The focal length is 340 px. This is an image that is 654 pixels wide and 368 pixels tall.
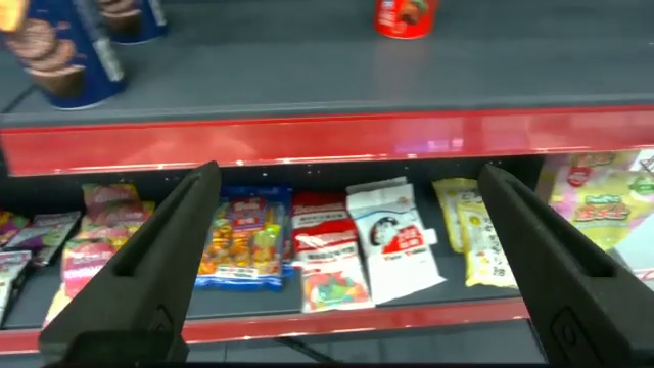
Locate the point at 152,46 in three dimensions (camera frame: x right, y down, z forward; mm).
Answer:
(-198, -167, 382)

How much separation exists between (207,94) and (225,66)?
0.06m

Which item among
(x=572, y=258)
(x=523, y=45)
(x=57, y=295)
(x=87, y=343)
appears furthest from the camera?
(x=57, y=295)

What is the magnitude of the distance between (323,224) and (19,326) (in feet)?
1.82

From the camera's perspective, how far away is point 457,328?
96.7 cm

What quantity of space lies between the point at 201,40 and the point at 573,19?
0.47 meters

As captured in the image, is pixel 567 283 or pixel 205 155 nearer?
pixel 567 283

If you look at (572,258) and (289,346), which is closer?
(572,258)

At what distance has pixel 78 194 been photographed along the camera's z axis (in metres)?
0.75

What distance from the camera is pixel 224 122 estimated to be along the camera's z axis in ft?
0.93

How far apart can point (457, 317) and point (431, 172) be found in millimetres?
316

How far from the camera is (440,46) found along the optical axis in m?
0.38

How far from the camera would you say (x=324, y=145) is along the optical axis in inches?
11.45

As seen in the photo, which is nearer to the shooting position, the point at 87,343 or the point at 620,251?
the point at 87,343

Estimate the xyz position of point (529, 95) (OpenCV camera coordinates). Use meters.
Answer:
(0.183, -0.087, 0.299)

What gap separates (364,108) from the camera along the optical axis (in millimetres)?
289

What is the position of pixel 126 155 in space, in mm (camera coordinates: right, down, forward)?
(-171, -31, 286)

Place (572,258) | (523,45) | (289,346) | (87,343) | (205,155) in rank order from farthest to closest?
(289,346) → (523,45) → (205,155) → (572,258) → (87,343)

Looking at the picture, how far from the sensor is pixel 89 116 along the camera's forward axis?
28.2cm

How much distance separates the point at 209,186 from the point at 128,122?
219 millimetres

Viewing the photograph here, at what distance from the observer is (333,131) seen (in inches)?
11.31

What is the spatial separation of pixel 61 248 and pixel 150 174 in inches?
8.67

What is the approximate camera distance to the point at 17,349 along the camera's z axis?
1.923 ft
